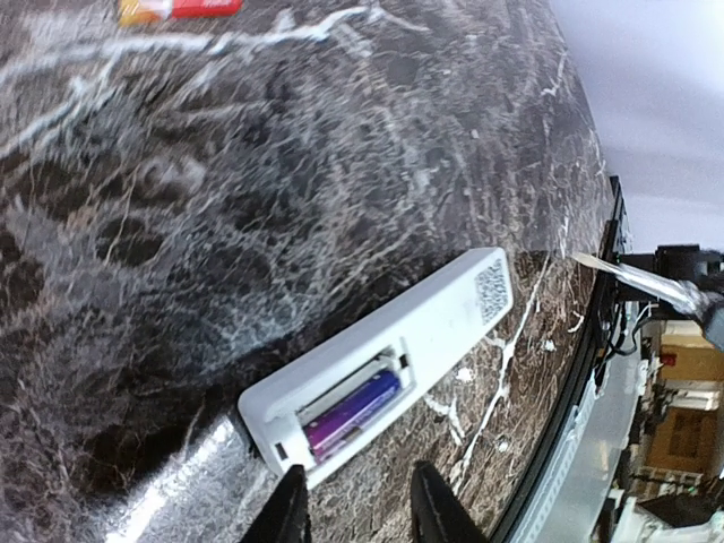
The distance from the fingertips to the purple battery is 2.8 centimeters.
Compared with the fingertips, the QR code sits off to the side by 6.5 centimeters to the right.
Seen from the wrist camera, the QR code sits off the gripper axis vertically, at 0.9 centimeters up.
